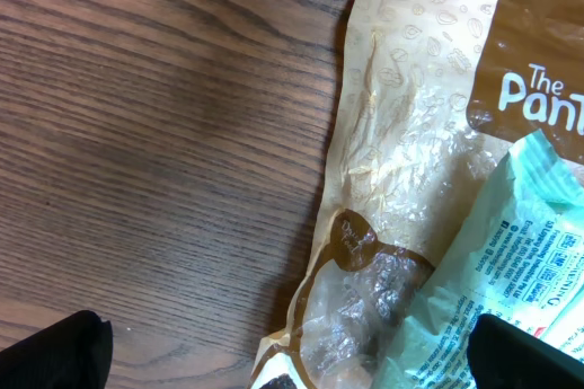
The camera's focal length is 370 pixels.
Q1. Checking alignment with the teal packet located at (542, 240): does the arm go left or right?
A1. right

Q2. How far does the teal packet located at (542, 240) lie from the point of view of this shot?
A2. 91 mm

Q3. In the gripper's frame of reference, is the teal packet located at (542, 240) up or down from the jaws' axis, and how much?
A3. 24 mm up

